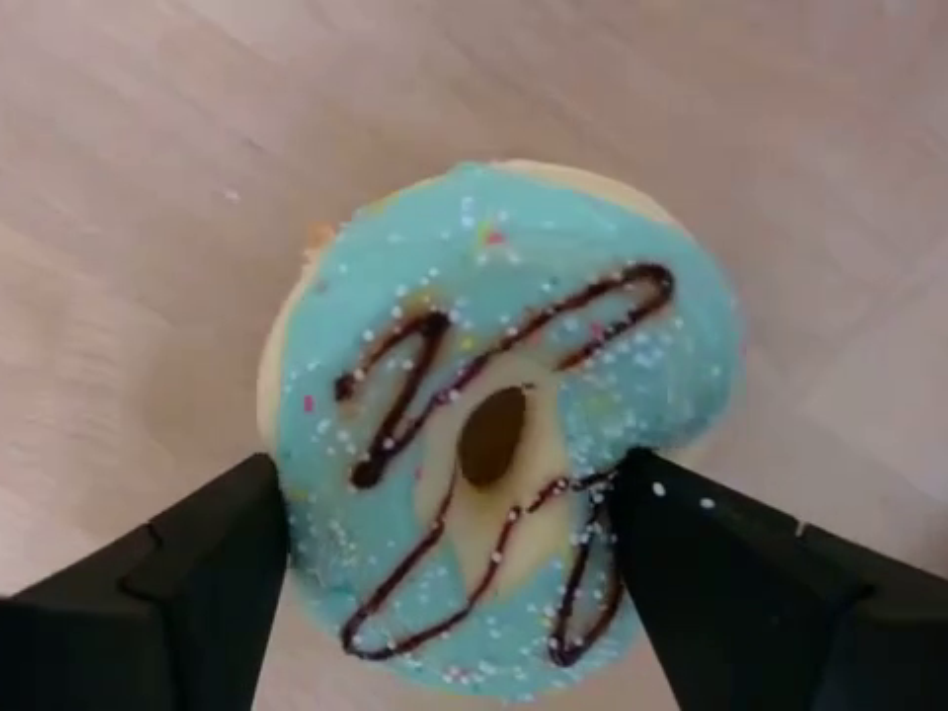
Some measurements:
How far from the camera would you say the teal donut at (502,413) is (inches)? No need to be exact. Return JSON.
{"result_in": 4}
